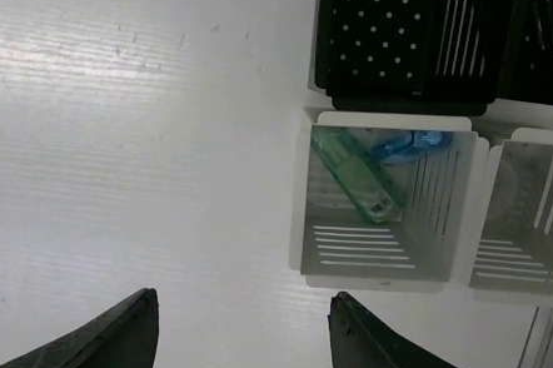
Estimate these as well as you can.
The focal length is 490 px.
(1) Width of the white bin at (418, 253) please. Use metres. Answer in a sentence.
Solution: I'd say 0.087 m.
(2) Kindly provide the distance between the white bin at (418, 253) and the black bin at (421, 19). Use metres. Tell me briefly.
Solution: approx 0.145 m
(3) So how far away from us is the white bin at (418, 253) in this picture, in metres? Tell me briefly.
Solution: Looks like 0.280 m.
(4) Work out how far the black bin at (421, 19) is from the camera's viewpoint. Use metres. Tell me briefly.
Solution: Roughly 0.299 m.
